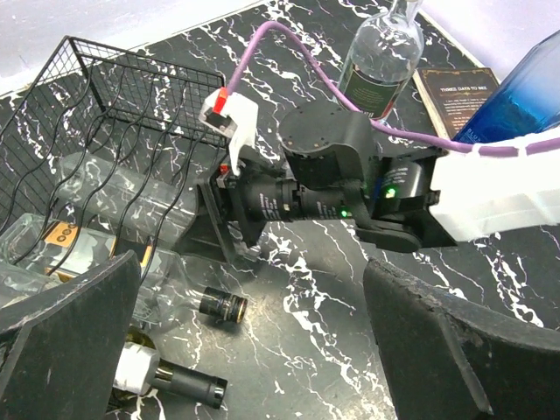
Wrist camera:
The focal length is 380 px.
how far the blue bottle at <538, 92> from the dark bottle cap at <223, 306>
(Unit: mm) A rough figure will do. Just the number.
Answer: 371
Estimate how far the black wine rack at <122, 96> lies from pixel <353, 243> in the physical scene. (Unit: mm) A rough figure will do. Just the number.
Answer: 421
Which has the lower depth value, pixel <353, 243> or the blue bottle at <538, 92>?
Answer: blue bottle at <538, 92>
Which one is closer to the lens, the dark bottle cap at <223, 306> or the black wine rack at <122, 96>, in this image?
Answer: dark bottle cap
